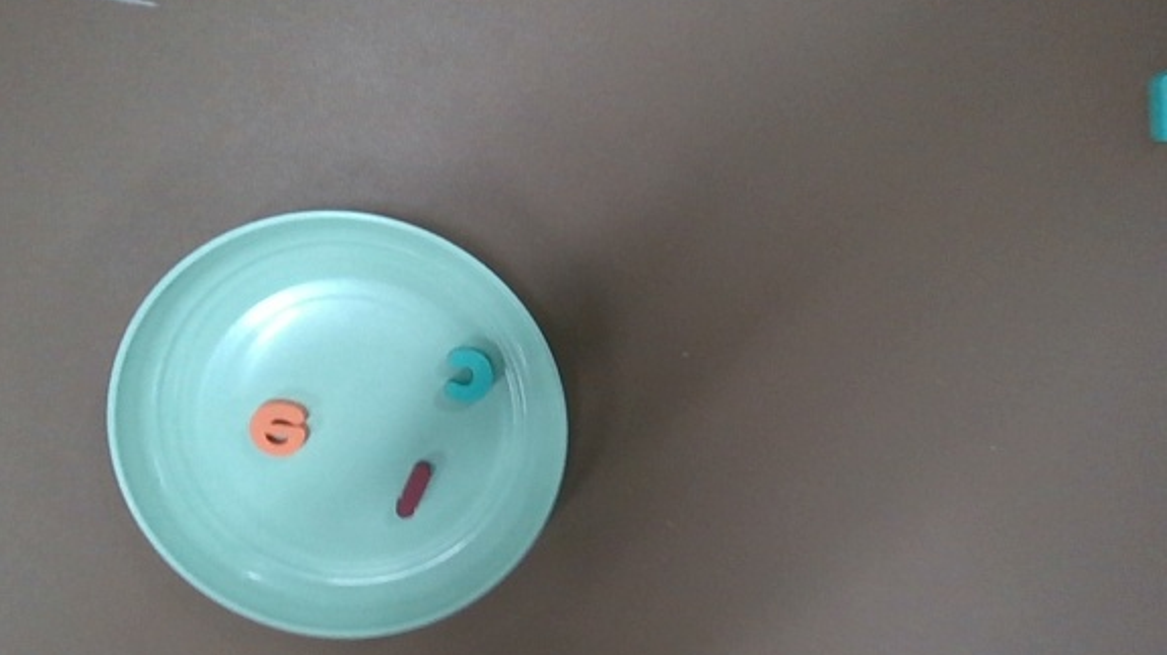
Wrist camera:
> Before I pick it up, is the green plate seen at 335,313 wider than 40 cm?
no
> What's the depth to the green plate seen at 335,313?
34.8 cm
